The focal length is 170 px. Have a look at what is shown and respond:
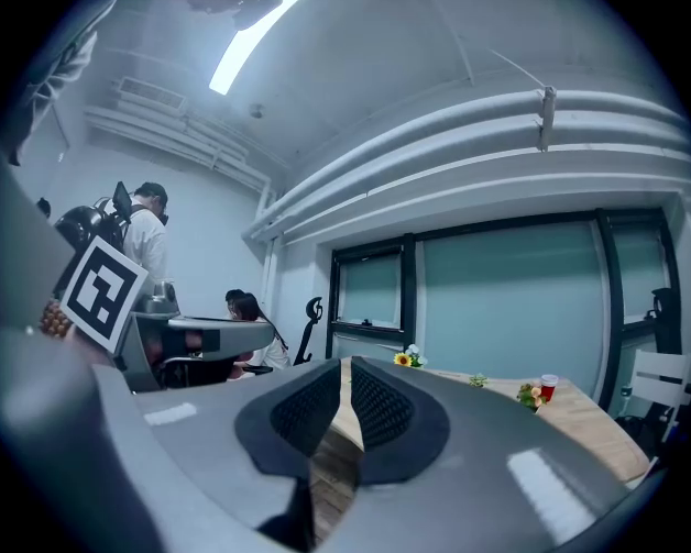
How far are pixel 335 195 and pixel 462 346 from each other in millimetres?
1487

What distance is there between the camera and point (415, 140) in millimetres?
642

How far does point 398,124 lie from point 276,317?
2.483 meters

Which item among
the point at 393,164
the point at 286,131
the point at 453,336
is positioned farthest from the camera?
the point at 286,131

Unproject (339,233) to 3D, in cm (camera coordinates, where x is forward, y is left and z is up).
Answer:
(151.7, 5.7, 40.3)

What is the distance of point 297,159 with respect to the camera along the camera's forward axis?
2014 millimetres

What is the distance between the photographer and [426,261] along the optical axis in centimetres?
130.6

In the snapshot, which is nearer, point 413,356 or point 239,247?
point 413,356

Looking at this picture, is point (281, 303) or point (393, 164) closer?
point (393, 164)

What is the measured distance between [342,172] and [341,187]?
0.182m

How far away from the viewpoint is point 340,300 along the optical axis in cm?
180.4

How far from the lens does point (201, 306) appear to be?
152.0 cm

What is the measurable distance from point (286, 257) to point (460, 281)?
1.902m

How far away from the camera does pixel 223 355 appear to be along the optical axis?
0.116 metres

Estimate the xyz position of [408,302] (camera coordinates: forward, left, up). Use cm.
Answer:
(127.0, -50.7, -21.3)

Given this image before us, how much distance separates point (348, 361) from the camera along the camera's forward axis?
3.438ft

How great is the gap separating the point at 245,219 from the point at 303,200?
3.357 ft

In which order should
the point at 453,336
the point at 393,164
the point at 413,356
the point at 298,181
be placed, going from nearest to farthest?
the point at 413,356
the point at 393,164
the point at 453,336
the point at 298,181

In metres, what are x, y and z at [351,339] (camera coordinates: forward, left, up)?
(1.638, -0.061, -0.645)

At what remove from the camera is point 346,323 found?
167.3cm

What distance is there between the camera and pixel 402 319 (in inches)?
50.97

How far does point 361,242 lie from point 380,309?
26.72 inches

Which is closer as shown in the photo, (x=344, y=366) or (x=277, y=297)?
(x=344, y=366)
